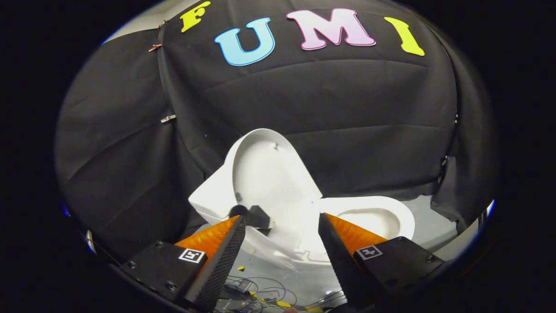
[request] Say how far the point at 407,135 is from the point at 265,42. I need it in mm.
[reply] Looks like 898 millimetres.
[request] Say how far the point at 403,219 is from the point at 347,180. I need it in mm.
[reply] Looks like 514 millimetres.
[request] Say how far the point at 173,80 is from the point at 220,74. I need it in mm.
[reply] Looks like 375 millimetres.
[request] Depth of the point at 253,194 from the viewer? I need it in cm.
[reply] That's 38.1 centimetres.
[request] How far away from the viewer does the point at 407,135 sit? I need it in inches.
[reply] Estimated at 23.5 inches.
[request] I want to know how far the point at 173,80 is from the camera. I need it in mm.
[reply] The point at 173,80 sits about 702 millimetres away.
